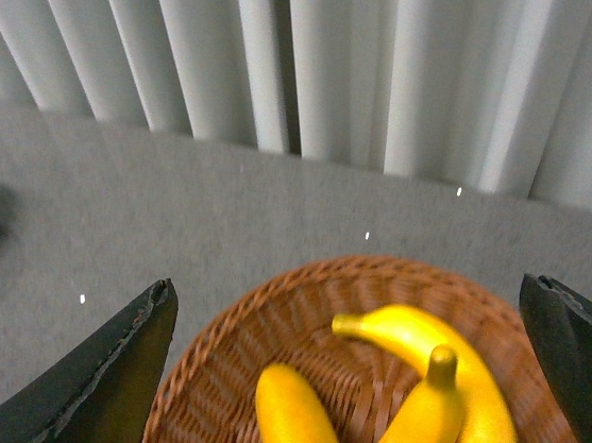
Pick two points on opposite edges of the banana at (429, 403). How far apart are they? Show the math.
Actual span ~ 3.3 cm
Edges: (410, 392), (462, 422)
Span in the image = sqrt((462 - 410)**2 + (422 - 392)**2) = 60 px
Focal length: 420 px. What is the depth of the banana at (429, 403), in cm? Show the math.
Distance = focal length * actual span / span in the image = 420 * 3.3 / 60 = 23.1 cm
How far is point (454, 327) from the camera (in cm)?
30.4
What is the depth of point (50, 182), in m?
0.555
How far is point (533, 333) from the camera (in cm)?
9.9
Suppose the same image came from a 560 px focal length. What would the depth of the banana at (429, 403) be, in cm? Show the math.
Distance = focal length * actual span / span in the image = 560 * 3.3 / 60 = 30.8 cm
